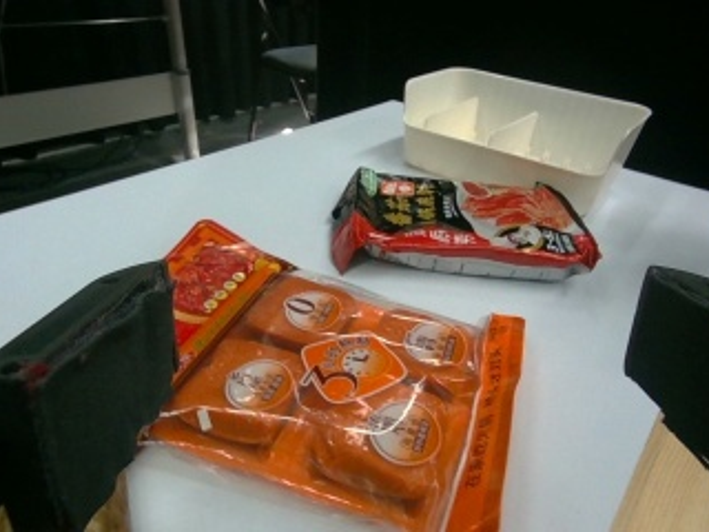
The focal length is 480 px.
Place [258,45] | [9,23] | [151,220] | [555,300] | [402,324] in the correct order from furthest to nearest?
[258,45] > [9,23] > [151,220] > [555,300] > [402,324]

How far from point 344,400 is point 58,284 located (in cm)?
23.3

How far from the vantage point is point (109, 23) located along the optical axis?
1.721m

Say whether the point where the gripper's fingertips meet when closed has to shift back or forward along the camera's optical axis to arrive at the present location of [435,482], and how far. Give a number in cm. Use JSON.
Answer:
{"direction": "forward", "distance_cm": 10.1}

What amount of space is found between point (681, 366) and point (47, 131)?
1.854m

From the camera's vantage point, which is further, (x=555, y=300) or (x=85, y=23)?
(x=85, y=23)

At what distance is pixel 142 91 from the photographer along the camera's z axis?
5.529 ft

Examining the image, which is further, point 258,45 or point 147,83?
point 258,45

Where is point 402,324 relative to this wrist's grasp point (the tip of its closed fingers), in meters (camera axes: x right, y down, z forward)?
(0.018, 0.029, 0.183)

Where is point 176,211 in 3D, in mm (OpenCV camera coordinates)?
(-163, -49, 437)

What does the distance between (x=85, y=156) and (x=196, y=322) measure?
2.045 meters

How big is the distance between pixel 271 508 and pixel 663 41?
1108 millimetres

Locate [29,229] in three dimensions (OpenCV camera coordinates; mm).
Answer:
(-270, -30, 397)

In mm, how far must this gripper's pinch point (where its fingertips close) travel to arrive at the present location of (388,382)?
150

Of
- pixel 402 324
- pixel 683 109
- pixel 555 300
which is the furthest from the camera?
pixel 683 109

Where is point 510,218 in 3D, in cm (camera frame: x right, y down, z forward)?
(12.8, -3.9, 39.3)

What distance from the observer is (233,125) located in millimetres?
2376

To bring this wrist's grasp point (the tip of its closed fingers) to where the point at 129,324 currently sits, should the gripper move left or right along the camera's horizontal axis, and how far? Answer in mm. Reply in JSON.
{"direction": "left", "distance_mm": 43}

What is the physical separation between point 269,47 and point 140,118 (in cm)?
66.2

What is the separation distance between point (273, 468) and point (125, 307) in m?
0.174

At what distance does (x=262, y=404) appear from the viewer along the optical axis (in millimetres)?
237

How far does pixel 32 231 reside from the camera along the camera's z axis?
0.395 meters

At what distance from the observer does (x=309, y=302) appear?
1.002 feet

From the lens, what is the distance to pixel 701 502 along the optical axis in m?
0.237

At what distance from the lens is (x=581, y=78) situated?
109.1 cm

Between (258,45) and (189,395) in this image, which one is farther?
(258,45)

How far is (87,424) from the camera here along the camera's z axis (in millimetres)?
61
